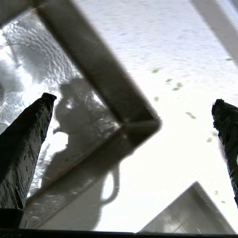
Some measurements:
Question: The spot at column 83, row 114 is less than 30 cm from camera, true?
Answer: No.

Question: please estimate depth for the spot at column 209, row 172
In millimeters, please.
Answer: Around 364 mm.

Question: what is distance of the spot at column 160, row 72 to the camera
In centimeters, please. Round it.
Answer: Around 36 cm.

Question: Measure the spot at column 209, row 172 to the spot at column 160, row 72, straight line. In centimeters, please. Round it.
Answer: Around 19 cm.

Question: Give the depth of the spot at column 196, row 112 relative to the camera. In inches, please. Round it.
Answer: Around 14 in.

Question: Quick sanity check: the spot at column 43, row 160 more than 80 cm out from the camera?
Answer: No.

